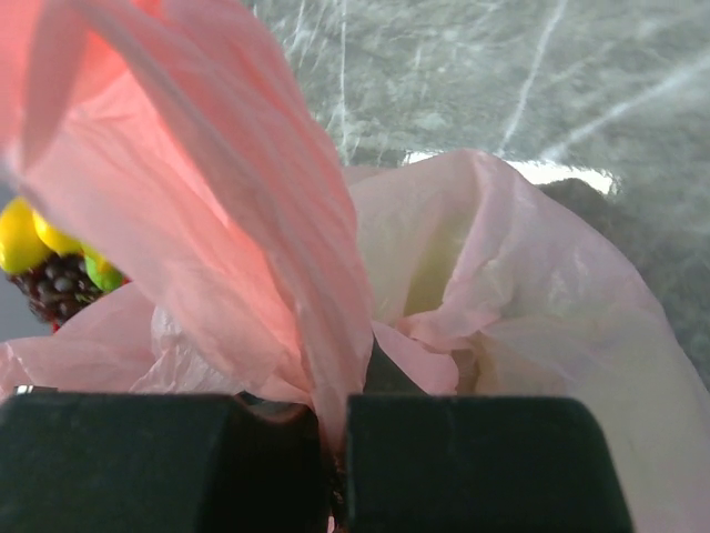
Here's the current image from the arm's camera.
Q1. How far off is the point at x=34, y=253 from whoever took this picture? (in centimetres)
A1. 44.4 centimetres.

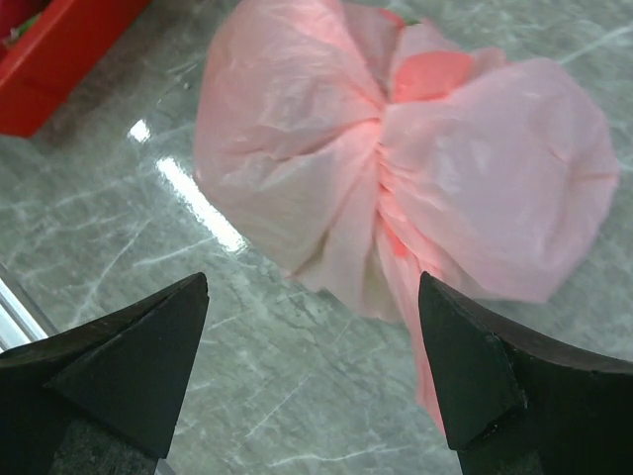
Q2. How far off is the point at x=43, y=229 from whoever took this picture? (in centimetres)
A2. 37.5 centimetres.

